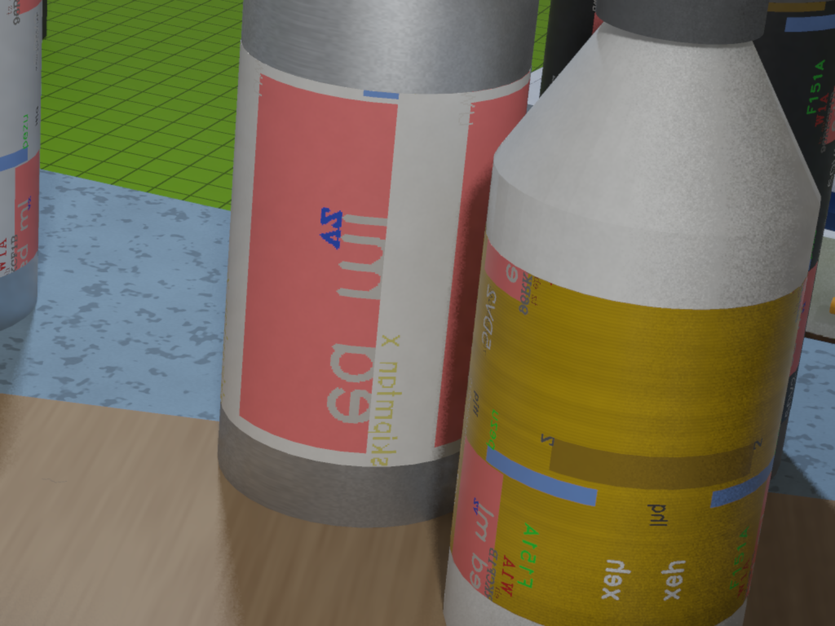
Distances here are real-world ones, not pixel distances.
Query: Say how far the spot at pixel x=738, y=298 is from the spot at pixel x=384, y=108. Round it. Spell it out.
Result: nine centimetres
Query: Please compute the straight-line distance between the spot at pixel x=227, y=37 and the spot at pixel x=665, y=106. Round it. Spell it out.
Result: two hundred eighty-three centimetres
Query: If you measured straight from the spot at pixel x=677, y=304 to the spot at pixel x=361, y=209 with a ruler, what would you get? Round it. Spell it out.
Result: eight centimetres
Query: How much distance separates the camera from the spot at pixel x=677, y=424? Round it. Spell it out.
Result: thirty-four centimetres
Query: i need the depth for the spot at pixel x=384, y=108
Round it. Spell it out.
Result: thirty-eight centimetres
